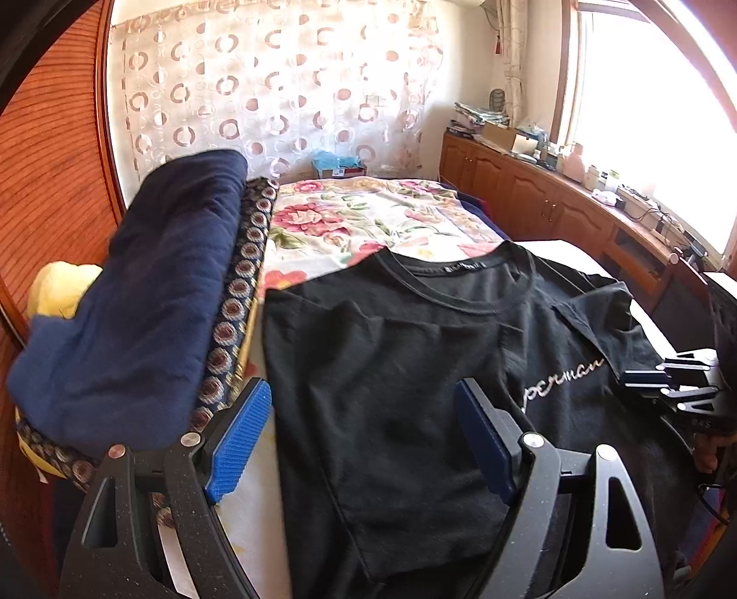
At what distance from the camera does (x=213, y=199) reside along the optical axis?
0.623 ft

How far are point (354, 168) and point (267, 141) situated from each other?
61.5 cm

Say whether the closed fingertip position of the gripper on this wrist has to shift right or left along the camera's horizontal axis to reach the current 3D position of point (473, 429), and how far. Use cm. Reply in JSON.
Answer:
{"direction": "right", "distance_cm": 3.9}

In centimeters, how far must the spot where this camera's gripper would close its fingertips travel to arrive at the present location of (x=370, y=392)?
5.7

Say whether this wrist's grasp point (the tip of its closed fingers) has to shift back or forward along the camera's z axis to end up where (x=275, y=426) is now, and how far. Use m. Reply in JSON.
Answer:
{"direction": "forward", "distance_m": 0.033}

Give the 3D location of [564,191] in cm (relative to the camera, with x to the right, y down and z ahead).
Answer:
(100.6, -59.4, 105.6)

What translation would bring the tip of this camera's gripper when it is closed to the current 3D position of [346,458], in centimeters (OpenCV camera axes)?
(-0.9, 5.0, 1.8)

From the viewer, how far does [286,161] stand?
1687mm

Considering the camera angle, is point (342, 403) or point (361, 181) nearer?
point (342, 403)

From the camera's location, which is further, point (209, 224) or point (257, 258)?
point (257, 258)

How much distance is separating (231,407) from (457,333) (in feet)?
0.606

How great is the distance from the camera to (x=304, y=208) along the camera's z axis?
1.013 m

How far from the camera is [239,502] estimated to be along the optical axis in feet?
0.411

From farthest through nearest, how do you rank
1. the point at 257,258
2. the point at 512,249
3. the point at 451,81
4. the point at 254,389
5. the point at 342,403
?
the point at 451,81
the point at 512,249
the point at 257,258
the point at 342,403
the point at 254,389

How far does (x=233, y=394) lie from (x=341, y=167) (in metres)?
1.828

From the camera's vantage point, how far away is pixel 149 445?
0.297 feet

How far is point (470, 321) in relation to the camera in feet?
0.793

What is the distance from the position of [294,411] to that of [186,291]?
0.329ft

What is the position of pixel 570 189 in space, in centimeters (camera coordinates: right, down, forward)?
(101.7, -59.4, 101.5)

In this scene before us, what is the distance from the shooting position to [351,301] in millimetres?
232

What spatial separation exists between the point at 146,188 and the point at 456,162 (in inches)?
82.46

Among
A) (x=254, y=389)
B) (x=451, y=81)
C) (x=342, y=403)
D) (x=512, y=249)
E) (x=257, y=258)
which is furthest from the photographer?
(x=451, y=81)

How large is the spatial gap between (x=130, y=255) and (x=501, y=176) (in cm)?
181.3

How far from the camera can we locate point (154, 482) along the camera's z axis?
5.4 centimetres

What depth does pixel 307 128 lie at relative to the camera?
157.7 centimetres

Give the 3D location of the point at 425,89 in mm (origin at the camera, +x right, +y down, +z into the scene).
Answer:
(448, -1570, 1525)

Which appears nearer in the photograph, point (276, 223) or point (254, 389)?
point (254, 389)
